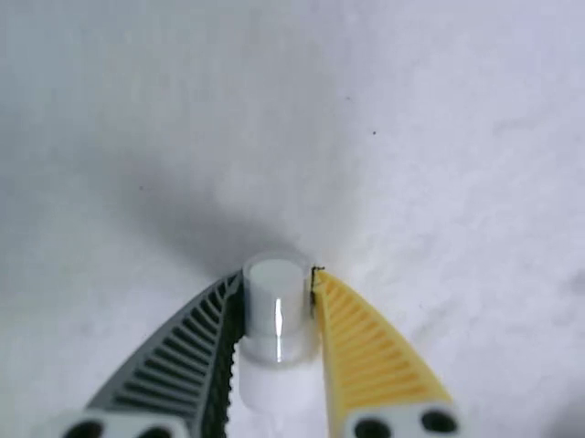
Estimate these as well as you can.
Tell me the distance from the viewpoint to point (388, 257). I need it in millimeters. Roughly is fine. Say it as you would aloud.
one hundred thirty-one millimetres
Depth estimate for point (239, 215), please. I need it in millimeters. Roughly is fine. Say it as you would aloud.
one hundred twenty-two millimetres
Looking at this photo, what's the depth of point (172, 302) (millimeters)? Roughly is fine. Say it as you would aloud.
one hundred twenty-nine millimetres
Camera-to-point (16, 234) range (millimeters)? Roughly is fine. Say it as you would aloud.
one hundred eighteen millimetres
How far away does point (209, 167) sit from the point where this was shot (millimeters)? Roughly is fine. Say it as you would aloud.
one hundred eighteen millimetres
How far back from the lens is point (136, 198) (millimeters)? Roughly is fine. Say it as you would aloud.
one hundred nineteen millimetres
